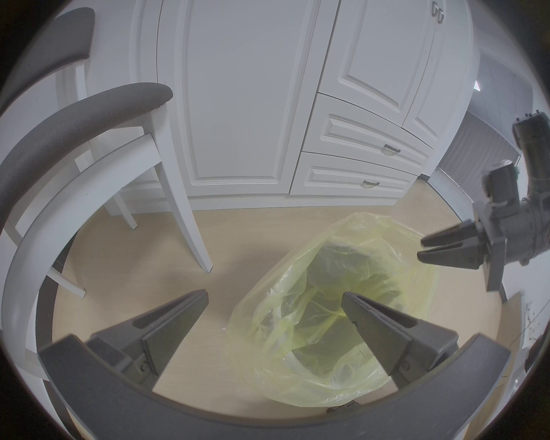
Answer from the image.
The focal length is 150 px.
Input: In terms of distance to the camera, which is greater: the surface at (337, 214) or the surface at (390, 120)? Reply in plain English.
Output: The surface at (337, 214) is further.
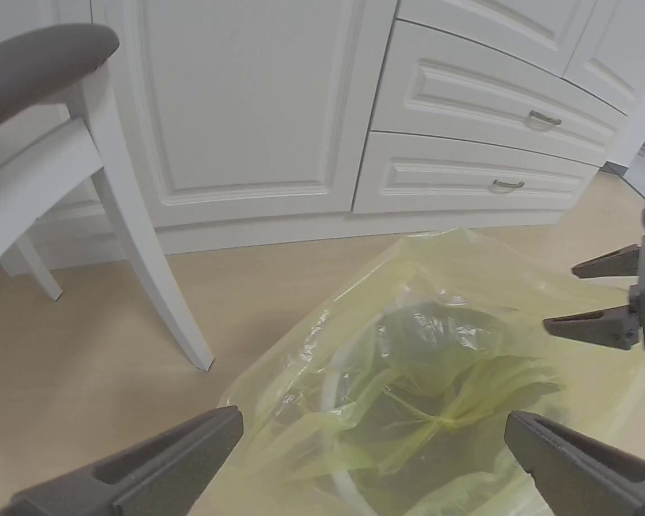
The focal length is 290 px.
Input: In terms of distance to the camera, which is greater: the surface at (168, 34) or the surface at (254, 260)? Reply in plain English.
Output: The surface at (254, 260) is further.
